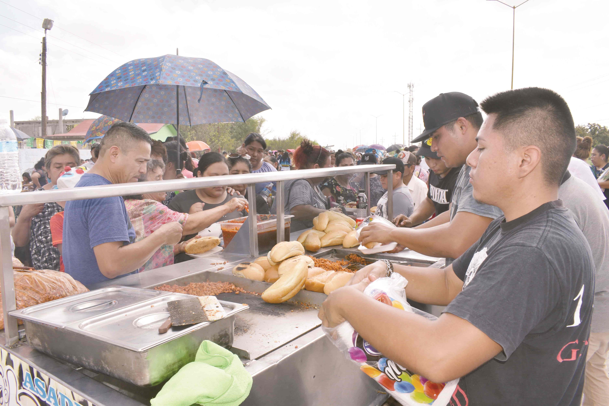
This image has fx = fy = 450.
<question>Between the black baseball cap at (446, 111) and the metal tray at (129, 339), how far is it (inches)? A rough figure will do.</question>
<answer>Around 49 inches</answer>
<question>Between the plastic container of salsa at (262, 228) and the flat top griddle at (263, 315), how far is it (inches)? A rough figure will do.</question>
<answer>Around 20 inches</answer>
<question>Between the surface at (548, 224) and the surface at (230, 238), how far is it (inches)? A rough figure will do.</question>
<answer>Around 48 inches</answer>
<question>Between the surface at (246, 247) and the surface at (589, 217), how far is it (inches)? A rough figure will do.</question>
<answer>Around 46 inches</answer>
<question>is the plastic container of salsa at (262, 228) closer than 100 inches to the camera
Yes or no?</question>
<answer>Yes</answer>
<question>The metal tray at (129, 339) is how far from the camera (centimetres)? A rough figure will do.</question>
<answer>Around 87 centimetres</answer>
